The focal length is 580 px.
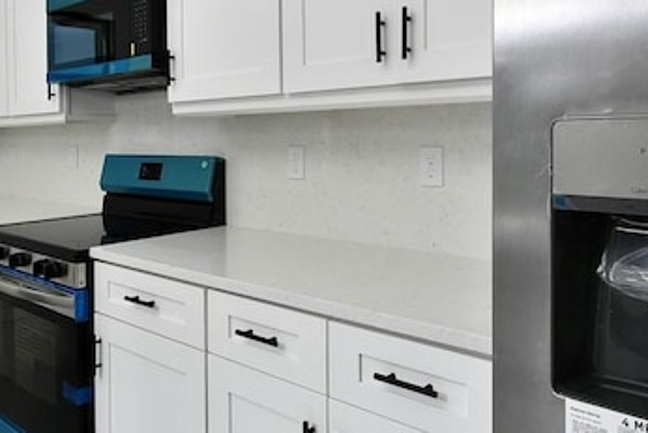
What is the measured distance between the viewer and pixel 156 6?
1898 mm

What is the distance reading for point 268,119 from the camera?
208 cm

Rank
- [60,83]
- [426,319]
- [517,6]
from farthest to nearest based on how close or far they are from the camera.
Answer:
[60,83] → [426,319] → [517,6]

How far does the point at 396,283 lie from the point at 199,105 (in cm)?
91

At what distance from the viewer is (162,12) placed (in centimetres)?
191

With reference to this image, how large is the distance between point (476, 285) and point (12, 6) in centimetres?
251

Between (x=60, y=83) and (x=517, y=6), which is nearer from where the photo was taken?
(x=517, y=6)

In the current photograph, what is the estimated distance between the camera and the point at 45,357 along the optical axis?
6.22ft

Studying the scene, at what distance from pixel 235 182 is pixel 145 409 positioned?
2.88ft

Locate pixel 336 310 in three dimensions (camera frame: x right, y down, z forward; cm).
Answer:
(2, 19, 126)

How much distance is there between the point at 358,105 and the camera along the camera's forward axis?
5.13 feet

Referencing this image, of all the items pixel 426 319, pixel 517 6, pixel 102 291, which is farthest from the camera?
pixel 102 291

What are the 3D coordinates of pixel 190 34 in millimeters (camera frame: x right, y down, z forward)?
(-447, -605, 1835)

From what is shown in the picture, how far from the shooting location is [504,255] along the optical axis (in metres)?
0.83

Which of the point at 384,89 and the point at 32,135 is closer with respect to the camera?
the point at 384,89

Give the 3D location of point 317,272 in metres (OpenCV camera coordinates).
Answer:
(-0.02, 0.14, 1.51)

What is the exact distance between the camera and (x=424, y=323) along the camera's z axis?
1.14 m

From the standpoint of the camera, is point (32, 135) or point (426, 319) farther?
point (32, 135)

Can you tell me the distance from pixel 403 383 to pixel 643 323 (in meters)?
0.48

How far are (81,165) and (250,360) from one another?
6.33 feet

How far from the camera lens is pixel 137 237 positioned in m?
1.99

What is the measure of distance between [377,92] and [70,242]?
43.8 inches

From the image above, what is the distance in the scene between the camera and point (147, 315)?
5.38 ft
